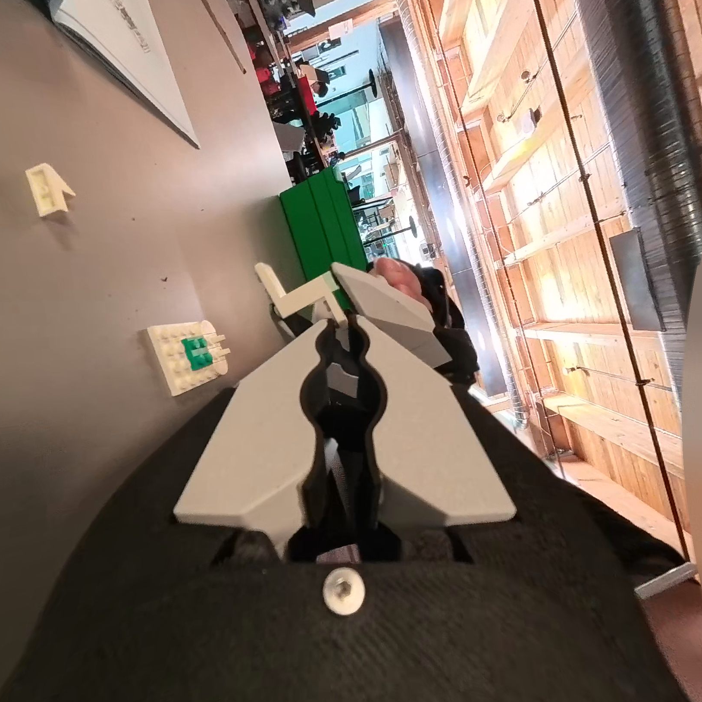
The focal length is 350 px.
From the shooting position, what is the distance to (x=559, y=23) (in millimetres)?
3618

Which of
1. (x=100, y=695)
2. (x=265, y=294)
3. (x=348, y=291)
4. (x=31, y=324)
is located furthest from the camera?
(x=265, y=294)

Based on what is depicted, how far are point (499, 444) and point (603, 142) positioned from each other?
461.6 centimetres

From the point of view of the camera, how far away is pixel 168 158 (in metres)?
0.221

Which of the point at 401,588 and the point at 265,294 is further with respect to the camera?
the point at 265,294

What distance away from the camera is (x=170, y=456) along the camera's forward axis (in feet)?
0.244

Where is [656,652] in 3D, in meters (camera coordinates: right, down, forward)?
(0.042, 0.042, 0.048)

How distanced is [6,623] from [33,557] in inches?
0.52

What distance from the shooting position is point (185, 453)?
2.96 inches

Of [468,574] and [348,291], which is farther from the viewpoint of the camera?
[348,291]

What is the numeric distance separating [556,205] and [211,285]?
18.000ft

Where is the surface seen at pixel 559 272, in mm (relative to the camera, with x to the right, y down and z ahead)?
(2956, -1110, 4997)

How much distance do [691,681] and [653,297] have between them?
9.215 feet

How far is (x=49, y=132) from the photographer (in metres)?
0.132

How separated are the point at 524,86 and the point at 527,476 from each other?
19.527 feet

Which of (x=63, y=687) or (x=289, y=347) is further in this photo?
(x=289, y=347)

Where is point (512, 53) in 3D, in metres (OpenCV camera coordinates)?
(2.048, -3.793, 4.514)

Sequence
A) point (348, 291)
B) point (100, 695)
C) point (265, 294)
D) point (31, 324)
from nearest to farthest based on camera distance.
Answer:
point (100, 695), point (31, 324), point (348, 291), point (265, 294)

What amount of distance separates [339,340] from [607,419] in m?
5.568

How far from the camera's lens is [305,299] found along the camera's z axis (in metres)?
0.146

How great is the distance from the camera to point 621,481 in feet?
15.055

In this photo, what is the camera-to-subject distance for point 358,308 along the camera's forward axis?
0.503 feet

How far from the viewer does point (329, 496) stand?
1.001 feet
